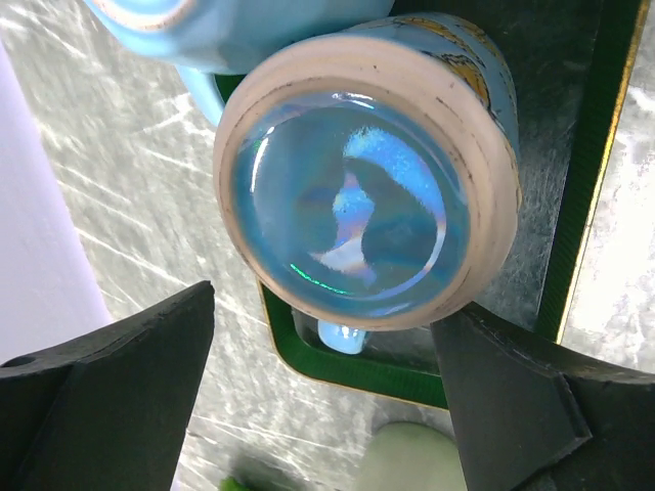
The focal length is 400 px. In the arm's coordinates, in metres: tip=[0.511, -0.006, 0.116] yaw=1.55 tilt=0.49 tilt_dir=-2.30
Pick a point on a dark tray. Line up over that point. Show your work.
Dark tray: at (583, 205)
Spot straight below the gripper: (393, 190)
Offset right in the picture: about 0.090 m
Offset up in the picture: about 0.015 m (measured in the arm's xy plane; from this camera angle, the point appears below the landing spot)
Picture right, in the arm's axes = (cos(yaw), sin(yaw)) = (cos(1.55), sin(1.55)) = (0.021, 1.000)
Picture up, in the arm's axes = (-sin(yaw), cos(yaw)) = (-1.000, 0.021)
Move = offset right * picture right + offset up * picture up = 0.090 * (0.021, 1.000) + 0.015 * (-1.000, 0.021) = (-0.013, 0.090) m
New position = tip + move = (0.511, -0.006) + (-0.013, 0.090) = (0.498, 0.084) m
Distance to move = sqrt((-0.013)^2 + 0.090^2) = 0.091 m
Lined up to begin with (within 0.02 m)? 0.091 >= 0.02, so no
